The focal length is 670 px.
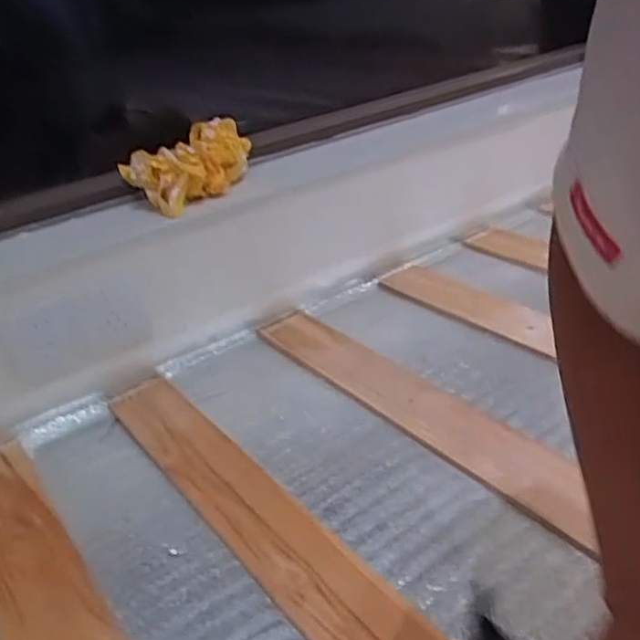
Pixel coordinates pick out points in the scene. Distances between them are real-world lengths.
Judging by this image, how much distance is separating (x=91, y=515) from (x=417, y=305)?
52.1cm

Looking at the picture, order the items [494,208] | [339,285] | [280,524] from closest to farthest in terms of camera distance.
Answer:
[280,524] → [339,285] → [494,208]

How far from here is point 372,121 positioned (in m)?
1.122

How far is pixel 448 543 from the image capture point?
598 millimetres

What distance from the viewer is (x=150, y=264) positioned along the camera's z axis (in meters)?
0.852

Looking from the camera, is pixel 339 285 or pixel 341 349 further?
pixel 339 285

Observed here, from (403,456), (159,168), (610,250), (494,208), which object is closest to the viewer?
(610,250)

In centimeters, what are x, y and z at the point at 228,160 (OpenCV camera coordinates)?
(-12.0, -21.0, 88.6)

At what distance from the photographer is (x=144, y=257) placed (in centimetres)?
84.5

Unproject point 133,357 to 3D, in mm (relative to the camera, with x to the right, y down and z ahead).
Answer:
(-238, 48, 859)

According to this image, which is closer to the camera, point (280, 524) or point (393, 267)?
point (280, 524)

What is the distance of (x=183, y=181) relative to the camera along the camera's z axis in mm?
837

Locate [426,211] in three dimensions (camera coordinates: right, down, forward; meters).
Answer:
(0.180, -0.183, 1.132)

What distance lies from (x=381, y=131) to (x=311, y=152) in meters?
0.149

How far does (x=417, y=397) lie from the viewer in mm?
784

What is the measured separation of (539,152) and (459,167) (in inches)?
6.35

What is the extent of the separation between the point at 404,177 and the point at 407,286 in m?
0.181

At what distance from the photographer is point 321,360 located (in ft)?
2.888

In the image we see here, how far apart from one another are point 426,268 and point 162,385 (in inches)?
17.97

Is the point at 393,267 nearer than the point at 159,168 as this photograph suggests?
No

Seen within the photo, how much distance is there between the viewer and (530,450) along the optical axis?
2.231 feet

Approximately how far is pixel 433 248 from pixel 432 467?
51.8cm

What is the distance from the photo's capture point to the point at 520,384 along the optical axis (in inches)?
30.82
